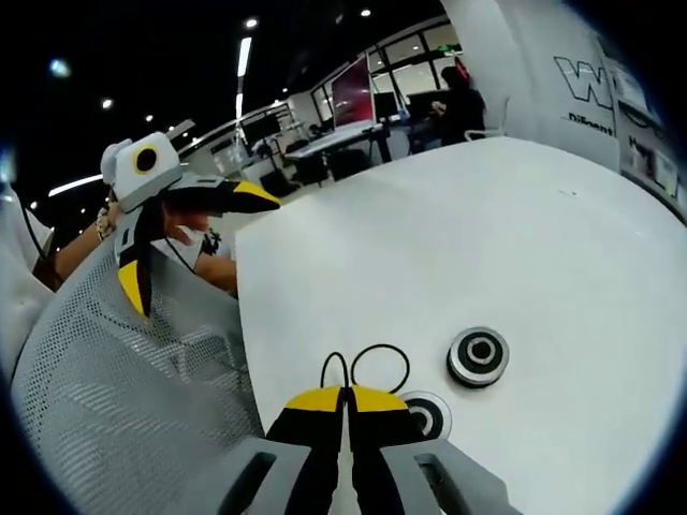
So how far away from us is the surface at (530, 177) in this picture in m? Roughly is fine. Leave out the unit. 0.31
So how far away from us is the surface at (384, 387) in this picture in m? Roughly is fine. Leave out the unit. 0.14
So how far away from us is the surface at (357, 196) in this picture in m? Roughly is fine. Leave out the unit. 0.42
